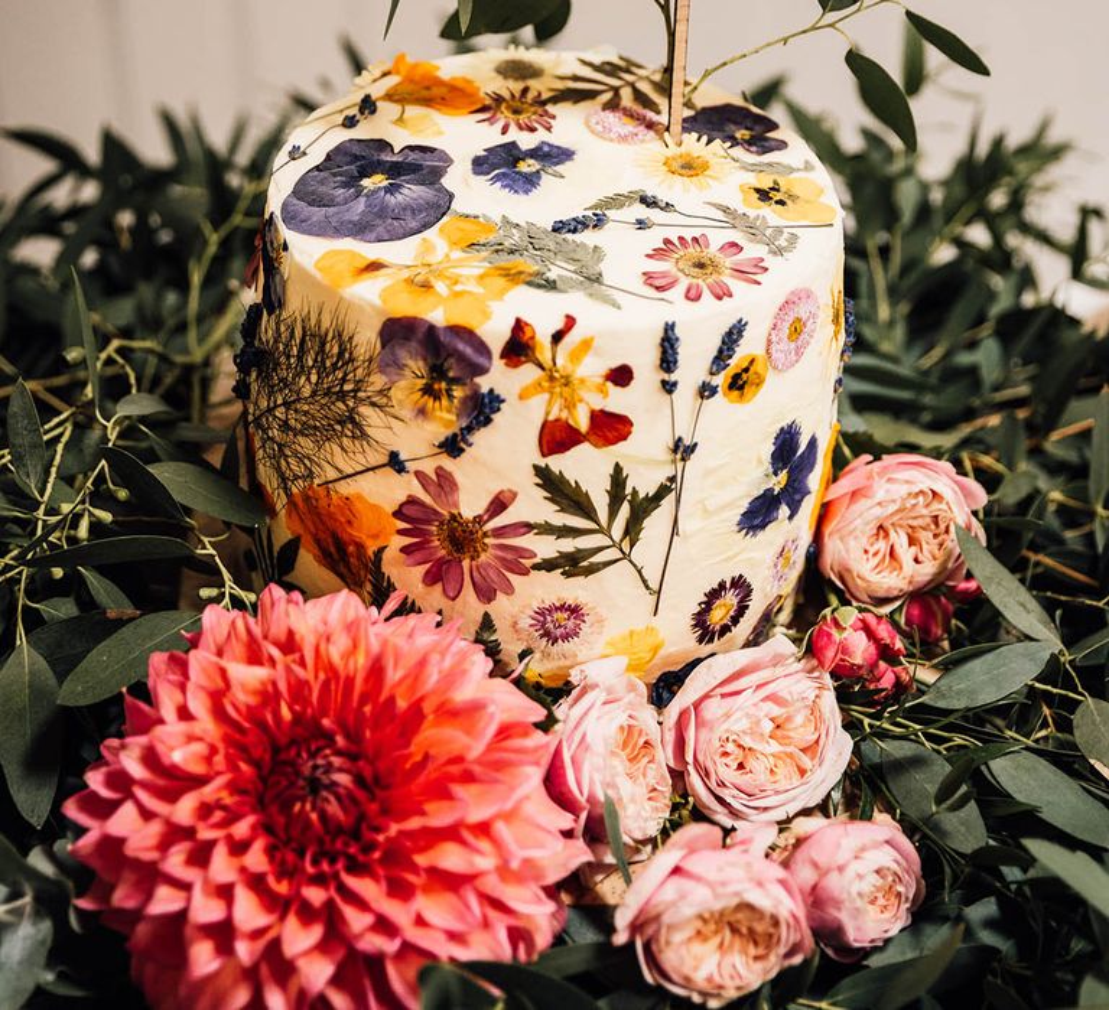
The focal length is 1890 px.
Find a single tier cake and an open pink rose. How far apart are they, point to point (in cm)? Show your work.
Single tier cake: pixel (549, 352), depth ≈ 49.7 cm
Open pink rose: pixel (610, 753), depth ≈ 51.4 cm
Offset across the image ≈ 10.9 cm
Depth offset = 51.4 − 49.7 = 1.7 cm
Straight-line distance = √(offset across the image² + depth offset²) = √(10.9² + 1.7²) = 11.0 cm
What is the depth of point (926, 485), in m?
0.584
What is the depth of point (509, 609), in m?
0.533
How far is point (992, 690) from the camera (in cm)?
55.1
